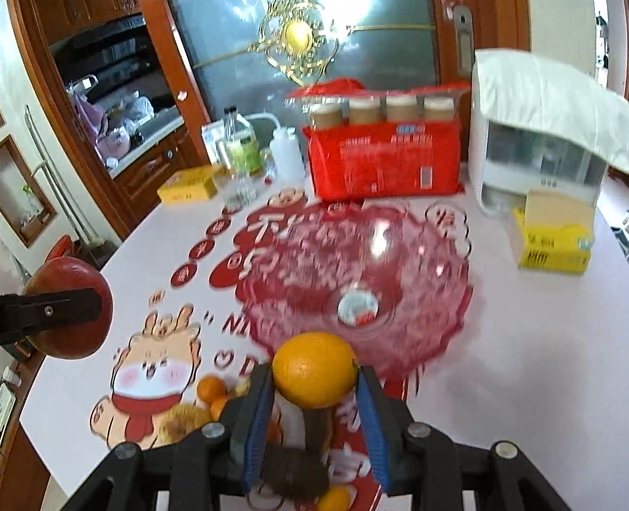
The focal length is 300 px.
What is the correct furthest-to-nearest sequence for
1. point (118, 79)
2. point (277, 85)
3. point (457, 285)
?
point (118, 79) → point (277, 85) → point (457, 285)

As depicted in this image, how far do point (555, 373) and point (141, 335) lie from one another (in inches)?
24.56

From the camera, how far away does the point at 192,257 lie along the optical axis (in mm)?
554

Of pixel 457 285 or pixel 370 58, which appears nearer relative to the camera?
pixel 457 285

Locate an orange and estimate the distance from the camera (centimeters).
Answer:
(314, 369), 10.4 centimeters

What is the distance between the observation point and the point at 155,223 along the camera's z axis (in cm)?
69.8

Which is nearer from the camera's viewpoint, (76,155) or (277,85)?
(277,85)

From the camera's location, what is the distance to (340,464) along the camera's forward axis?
0.253 meters

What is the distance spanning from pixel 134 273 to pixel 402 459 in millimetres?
656

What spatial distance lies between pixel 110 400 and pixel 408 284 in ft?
1.612

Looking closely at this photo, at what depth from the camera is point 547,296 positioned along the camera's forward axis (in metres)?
0.338

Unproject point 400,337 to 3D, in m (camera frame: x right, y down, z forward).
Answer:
(0.104, 0.097, 0.340)

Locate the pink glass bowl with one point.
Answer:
[411, 272]

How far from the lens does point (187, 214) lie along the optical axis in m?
0.685

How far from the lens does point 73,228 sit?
1.223 m

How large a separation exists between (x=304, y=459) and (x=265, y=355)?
16.1 cm

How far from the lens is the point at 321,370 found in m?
0.104

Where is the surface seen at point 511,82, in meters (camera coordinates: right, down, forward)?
(0.271, -0.256, 0.301)

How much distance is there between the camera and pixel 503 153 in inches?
15.16
